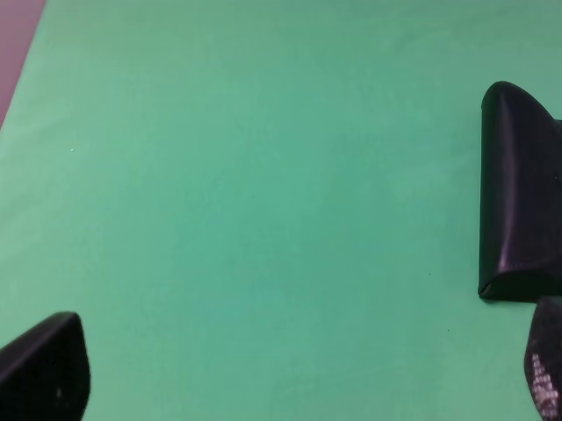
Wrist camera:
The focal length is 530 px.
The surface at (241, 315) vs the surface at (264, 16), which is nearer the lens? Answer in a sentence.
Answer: Between the surface at (241, 315) and the surface at (264, 16), the one that comes first in depth is the surface at (241, 315).
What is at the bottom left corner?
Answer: It is a dark finger of the gripper.
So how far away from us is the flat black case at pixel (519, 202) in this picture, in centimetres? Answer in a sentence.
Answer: The z-distance from the camera to the flat black case at pixel (519, 202) is 34.9 cm.
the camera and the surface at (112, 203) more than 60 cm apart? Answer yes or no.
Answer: No
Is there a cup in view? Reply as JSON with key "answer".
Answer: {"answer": "no"}
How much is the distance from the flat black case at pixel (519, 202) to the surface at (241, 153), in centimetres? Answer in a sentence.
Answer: Taking depth into account, the flat black case at pixel (519, 202) and the surface at (241, 153) are 20.6 cm apart.
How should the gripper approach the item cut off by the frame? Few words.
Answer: Move right to see it fully first
